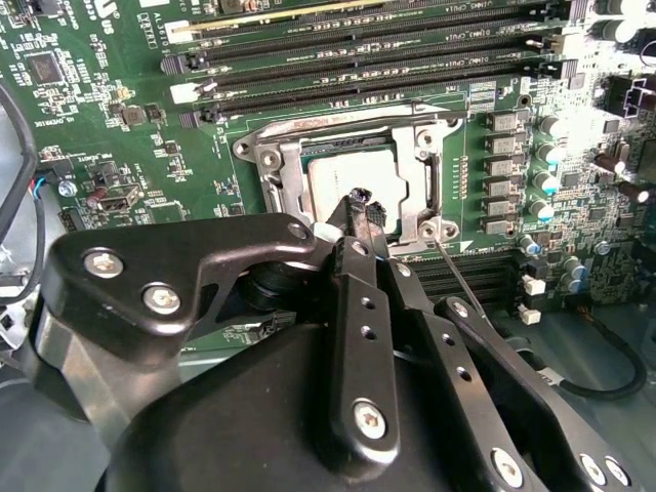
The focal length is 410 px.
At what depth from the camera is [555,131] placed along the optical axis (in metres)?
0.175

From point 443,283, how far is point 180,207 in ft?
0.470

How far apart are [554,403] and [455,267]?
109mm

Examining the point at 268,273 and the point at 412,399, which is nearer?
the point at 412,399

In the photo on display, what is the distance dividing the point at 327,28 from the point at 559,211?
14.3 cm

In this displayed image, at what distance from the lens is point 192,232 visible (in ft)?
0.304

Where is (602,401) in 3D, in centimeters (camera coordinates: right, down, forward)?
(12.9, 7.4, 18.7)

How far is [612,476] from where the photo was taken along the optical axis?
0.077m

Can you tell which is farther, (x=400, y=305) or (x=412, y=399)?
(x=400, y=305)

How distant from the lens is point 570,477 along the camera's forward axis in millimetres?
76

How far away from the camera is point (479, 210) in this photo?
0.202 metres

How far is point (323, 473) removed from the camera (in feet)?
0.202

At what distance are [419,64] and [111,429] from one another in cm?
16.3

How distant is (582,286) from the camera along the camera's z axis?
8.93 inches

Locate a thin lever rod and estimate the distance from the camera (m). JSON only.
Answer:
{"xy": [456, 271], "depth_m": 0.204}

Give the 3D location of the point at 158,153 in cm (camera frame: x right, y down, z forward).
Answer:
(-7.7, -4.2, 18.5)

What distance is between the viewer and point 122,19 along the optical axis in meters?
0.158

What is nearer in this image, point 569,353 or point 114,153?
point 114,153
